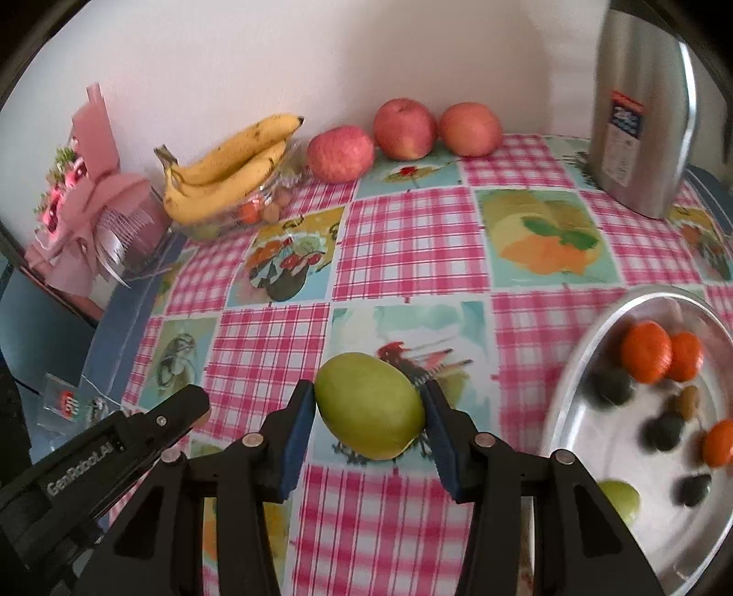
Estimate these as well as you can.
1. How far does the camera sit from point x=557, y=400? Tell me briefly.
In camera coordinates, point x=557, y=400 has a depth of 0.113m.
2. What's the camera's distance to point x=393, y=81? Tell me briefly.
Seen from the camera, point x=393, y=81 lies at a depth of 0.254m.
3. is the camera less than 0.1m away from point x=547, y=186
No
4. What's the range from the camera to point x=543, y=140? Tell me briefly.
Looking through the camera, point x=543, y=140 is about 0.258m away.
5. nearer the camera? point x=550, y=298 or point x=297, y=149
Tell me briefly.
Between point x=550, y=298 and point x=297, y=149, the one closer to the camera is point x=550, y=298.
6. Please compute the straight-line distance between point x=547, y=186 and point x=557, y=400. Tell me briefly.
The Euclidean distance from point x=547, y=186 to point x=557, y=400 measures 0.219m.
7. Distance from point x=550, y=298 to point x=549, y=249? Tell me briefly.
Point x=549, y=249 and point x=550, y=298 are 0.046m apart.
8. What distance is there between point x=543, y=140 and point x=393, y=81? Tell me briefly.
The estimated distance from point x=393, y=81 to point x=543, y=140 is 0.206m.
